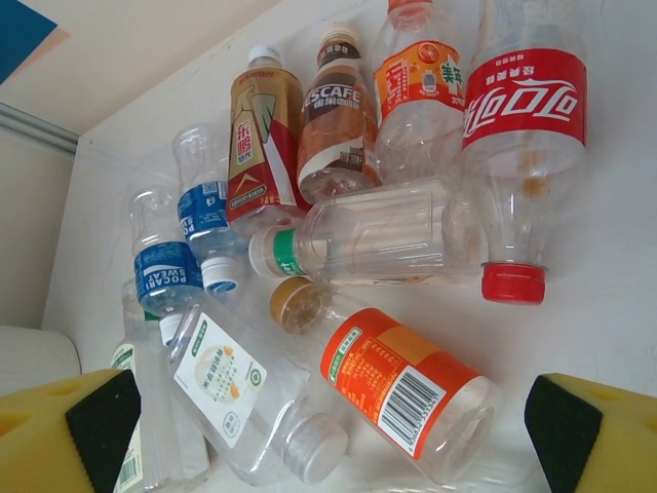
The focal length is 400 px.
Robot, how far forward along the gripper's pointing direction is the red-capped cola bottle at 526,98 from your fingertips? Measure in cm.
14.2 centimetres forward.
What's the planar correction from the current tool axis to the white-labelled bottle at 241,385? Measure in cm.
It's 6.1 centimetres to the left and 13.8 centimetres down in the gripper's frame.
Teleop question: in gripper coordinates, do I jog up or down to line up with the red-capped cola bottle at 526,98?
Move the gripper up.
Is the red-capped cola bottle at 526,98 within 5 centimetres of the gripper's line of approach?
no
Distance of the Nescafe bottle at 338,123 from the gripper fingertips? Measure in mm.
Something like 216 millimetres.
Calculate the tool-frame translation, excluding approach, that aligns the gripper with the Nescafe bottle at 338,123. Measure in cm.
To center the Nescafe bottle at 338,123 on the tool axis, the gripper moves 0.5 centimetres to the right and 2.3 centimetres up.
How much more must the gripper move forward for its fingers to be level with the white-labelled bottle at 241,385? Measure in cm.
13.5 centimetres in the pointing direction.
